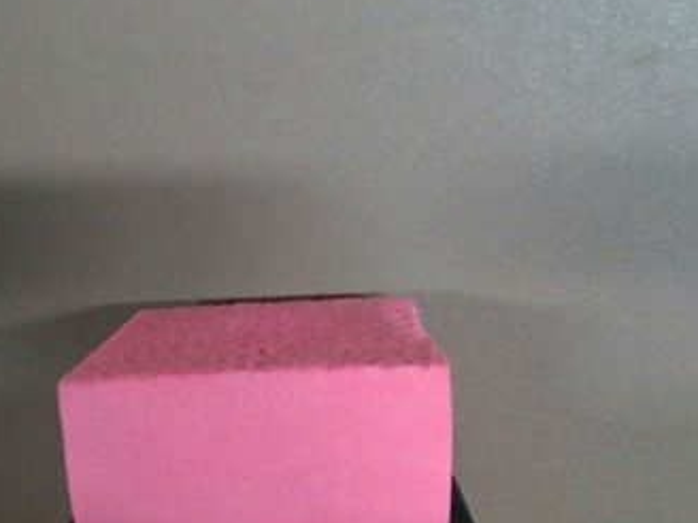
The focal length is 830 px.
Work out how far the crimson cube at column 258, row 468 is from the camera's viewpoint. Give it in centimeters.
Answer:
12.2 centimeters
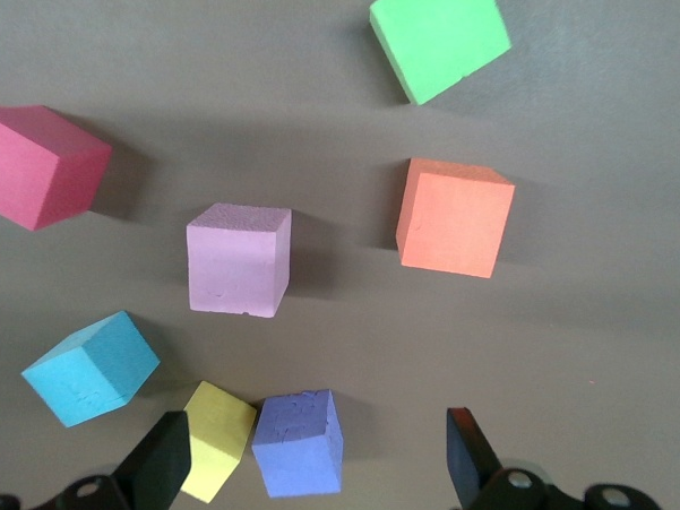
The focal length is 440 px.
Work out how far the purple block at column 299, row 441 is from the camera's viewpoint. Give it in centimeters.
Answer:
34.5 centimeters
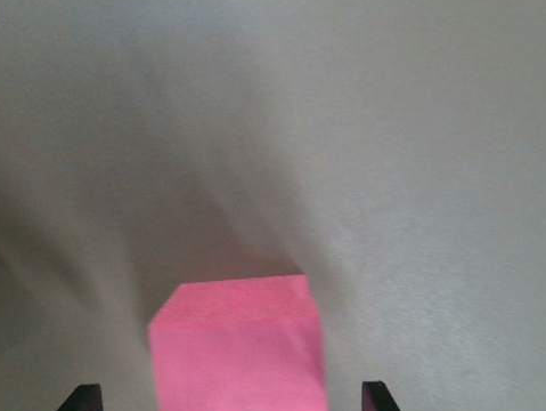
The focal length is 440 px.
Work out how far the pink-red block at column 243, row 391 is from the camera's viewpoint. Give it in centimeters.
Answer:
15.0 centimeters
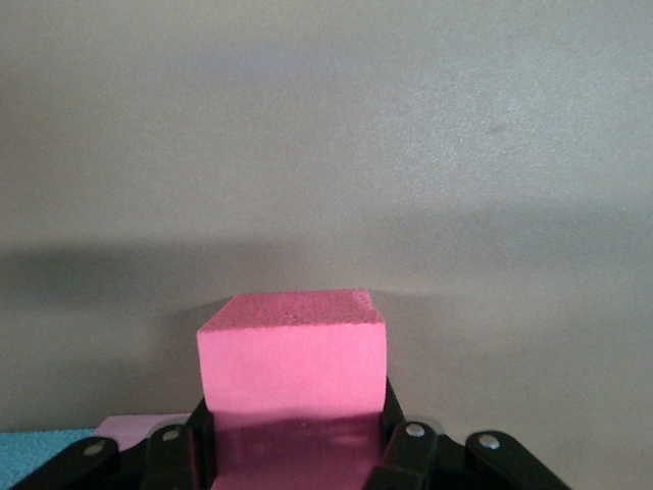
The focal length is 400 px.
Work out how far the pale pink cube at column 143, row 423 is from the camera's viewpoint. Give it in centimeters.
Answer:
18.4 centimeters
